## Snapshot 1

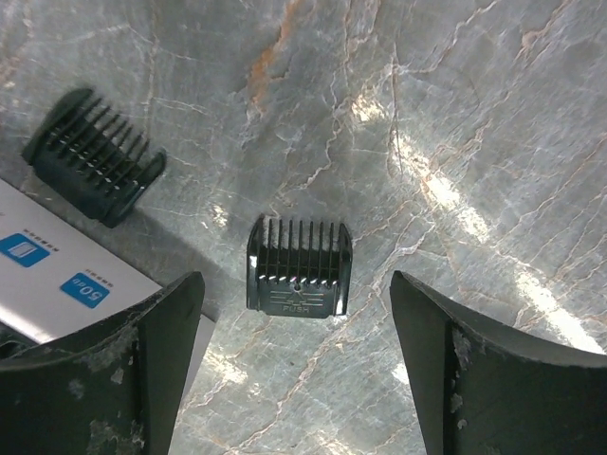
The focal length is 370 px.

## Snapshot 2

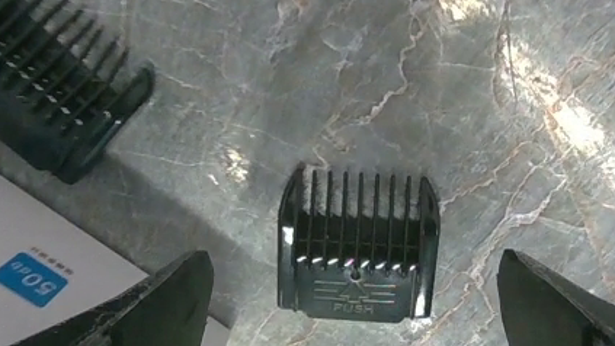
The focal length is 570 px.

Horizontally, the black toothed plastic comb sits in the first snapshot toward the left.
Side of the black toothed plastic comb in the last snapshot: left.
